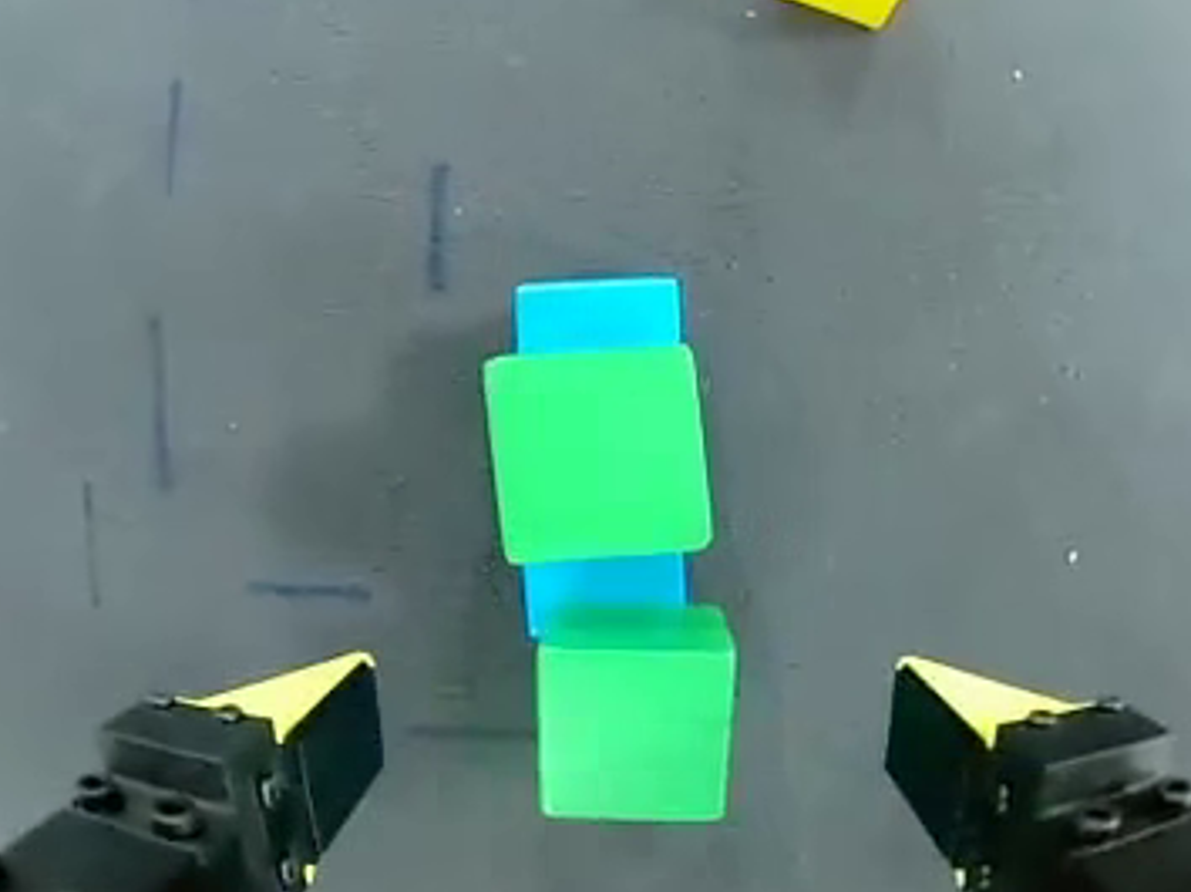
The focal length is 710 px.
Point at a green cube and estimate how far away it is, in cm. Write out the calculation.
Pixel: (593, 435)
Edges: (497, 461), (702, 444)
Size in pixels = sqrt((702 - 497)**2 + (461 - 444)**2) = 206 px
Actual size ~ 2.9 cm
Depth = focal length * actual size / size in pixels = 710 * 2.9 / 206 = 10.0 cm
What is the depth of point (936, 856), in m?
0.16
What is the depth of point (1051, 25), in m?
0.16
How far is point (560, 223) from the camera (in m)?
0.16
